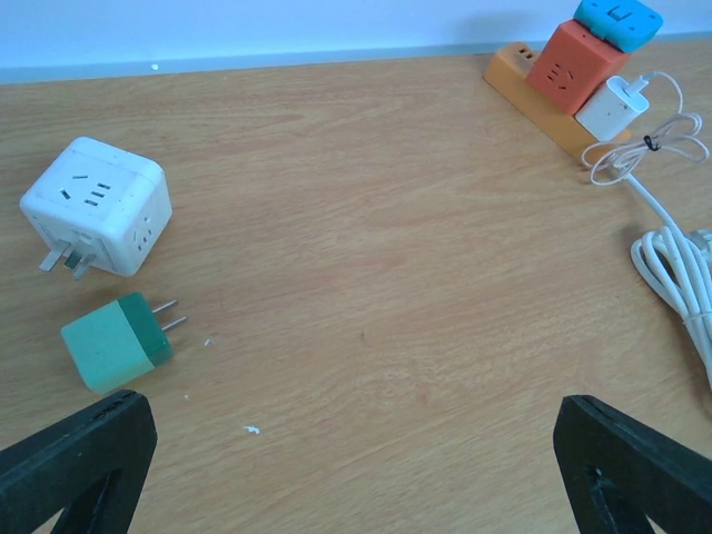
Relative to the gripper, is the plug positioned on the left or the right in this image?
left
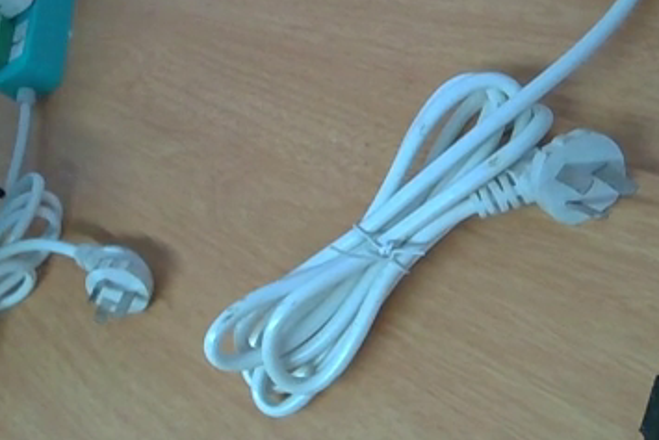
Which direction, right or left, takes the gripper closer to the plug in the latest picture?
right
